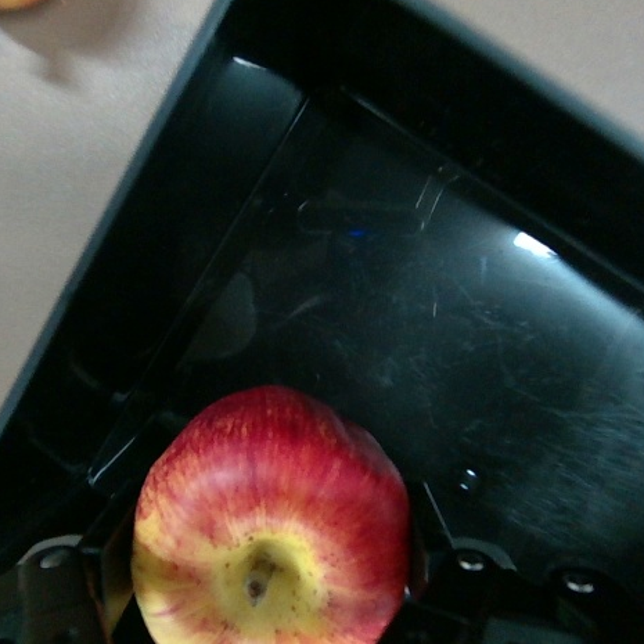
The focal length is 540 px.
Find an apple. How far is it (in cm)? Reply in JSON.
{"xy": [272, 529], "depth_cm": 11.8}
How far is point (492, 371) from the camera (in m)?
0.231
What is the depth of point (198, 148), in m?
0.156
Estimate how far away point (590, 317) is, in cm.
22.3
